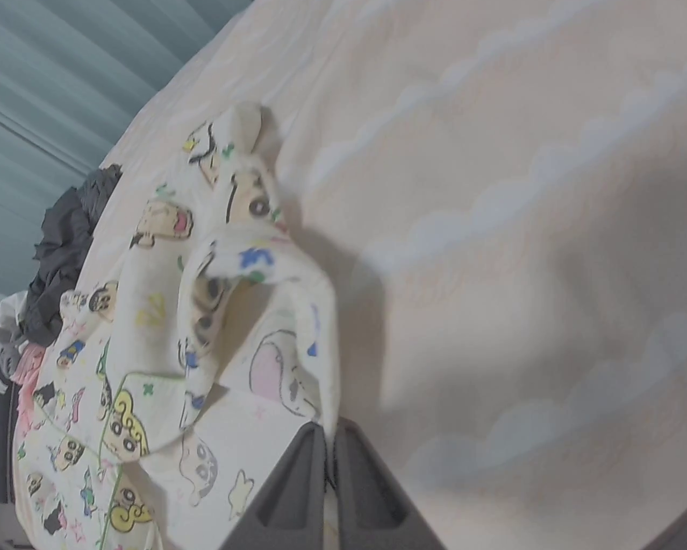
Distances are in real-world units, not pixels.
The point at x=364, y=408 and the point at x=493, y=122 sit about 0.128 m from each other.
The estimated depth of the point at x=363, y=366 from the camera is 0.099 m.
A straight line from the point at x=363, y=366 to the point at x=157, y=413 would be 0.111 m long.
Of the point at x=157, y=413 and the point at x=135, y=290, the more remote from the camera is the point at x=135, y=290.
Out of the point at x=298, y=208 and the point at x=364, y=408, closest to the camera is the point at x=364, y=408.
The segment joining the point at x=135, y=290 and the point at x=246, y=412 has a length of 0.105 m.
The point at x=246, y=412 appears at a camera distance of 0.106 m.
